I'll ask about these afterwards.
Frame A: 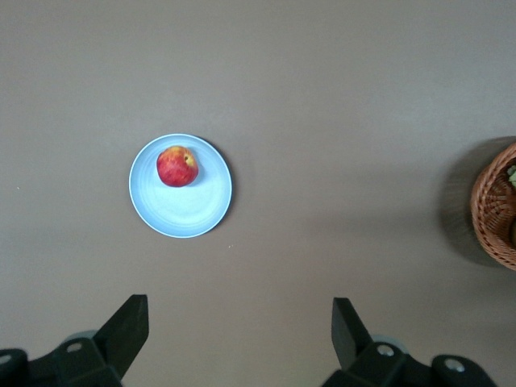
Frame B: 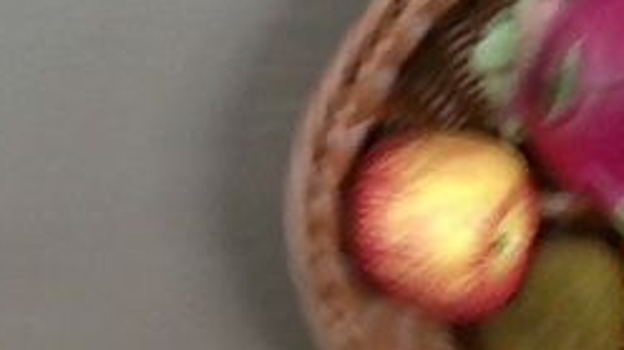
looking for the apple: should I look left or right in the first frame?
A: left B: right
A
